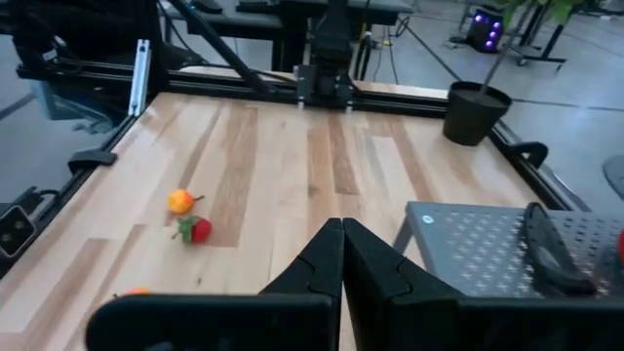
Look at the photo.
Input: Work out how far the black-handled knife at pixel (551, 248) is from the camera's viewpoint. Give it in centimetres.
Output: Close to 24.5 centimetres.
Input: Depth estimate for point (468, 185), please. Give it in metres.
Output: Point (468, 185) sits about 0.550 metres away.
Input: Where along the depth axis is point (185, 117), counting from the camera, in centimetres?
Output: 61.7 centimetres.
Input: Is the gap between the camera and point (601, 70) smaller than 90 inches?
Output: No
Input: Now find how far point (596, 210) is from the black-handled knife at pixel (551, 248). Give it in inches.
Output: Looks like 90.5 inches.
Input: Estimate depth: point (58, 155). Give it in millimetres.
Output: Somewhere near 1711 millimetres.
